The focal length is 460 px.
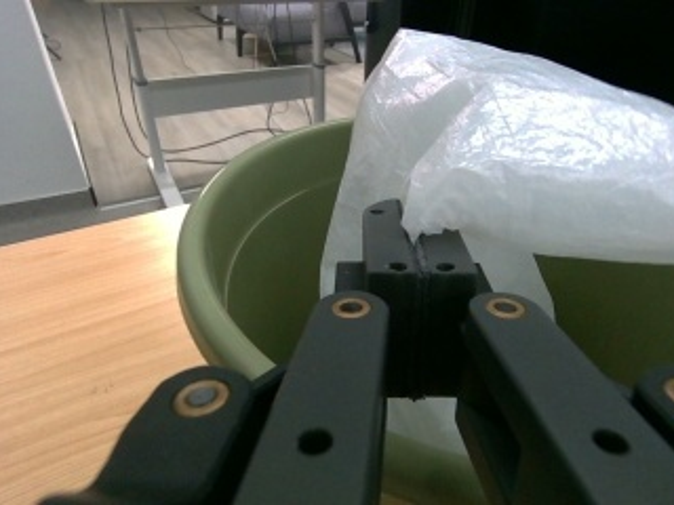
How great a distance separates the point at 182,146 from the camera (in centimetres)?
222.5

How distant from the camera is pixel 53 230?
164.9cm

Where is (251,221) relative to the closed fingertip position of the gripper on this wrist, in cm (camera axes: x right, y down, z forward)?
(-5.0, -0.9, 9.6)

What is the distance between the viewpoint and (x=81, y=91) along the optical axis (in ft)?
9.206

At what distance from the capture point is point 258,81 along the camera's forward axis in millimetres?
1939

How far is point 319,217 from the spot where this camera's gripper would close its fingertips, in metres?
0.133

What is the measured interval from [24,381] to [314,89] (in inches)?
74.59

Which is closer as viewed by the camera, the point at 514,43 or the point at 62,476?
the point at 62,476

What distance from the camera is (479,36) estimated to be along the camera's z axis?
1.471 metres

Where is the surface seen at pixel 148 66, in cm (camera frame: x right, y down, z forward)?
(-131.6, -131.0, 331.1)

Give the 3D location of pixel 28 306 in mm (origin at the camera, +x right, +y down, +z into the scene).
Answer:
(-267, 47, 418)

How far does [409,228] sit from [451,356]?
0.102 feet

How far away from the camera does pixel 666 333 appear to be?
0.176 meters

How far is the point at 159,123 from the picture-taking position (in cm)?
245.5

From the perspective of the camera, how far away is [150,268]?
18.22 inches

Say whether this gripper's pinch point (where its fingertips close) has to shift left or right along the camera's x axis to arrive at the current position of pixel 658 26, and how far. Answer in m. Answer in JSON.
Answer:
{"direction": "right", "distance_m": 0.743}

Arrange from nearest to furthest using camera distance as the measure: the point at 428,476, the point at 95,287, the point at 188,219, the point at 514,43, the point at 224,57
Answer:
the point at 428,476 → the point at 188,219 → the point at 95,287 → the point at 514,43 → the point at 224,57

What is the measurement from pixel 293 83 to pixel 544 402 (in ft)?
6.958

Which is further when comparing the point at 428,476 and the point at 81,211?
the point at 81,211

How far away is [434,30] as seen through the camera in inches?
62.55

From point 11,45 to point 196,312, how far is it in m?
1.719

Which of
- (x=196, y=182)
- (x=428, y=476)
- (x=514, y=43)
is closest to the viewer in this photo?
(x=428, y=476)

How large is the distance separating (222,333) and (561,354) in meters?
0.082

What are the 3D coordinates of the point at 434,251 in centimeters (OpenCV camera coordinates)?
(2.1, 0.0, 9.4)

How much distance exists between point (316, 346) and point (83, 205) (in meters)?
1.920

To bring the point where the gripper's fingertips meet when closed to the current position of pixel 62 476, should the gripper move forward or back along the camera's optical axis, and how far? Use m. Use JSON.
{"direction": "forward", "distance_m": 0.185}

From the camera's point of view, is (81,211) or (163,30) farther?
(163,30)
